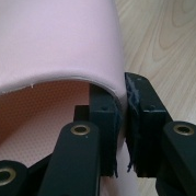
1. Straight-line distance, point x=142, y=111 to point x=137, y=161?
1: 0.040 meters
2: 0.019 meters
2
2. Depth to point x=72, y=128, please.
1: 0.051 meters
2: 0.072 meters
2
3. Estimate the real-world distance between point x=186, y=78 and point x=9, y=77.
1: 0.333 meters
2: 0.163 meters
2
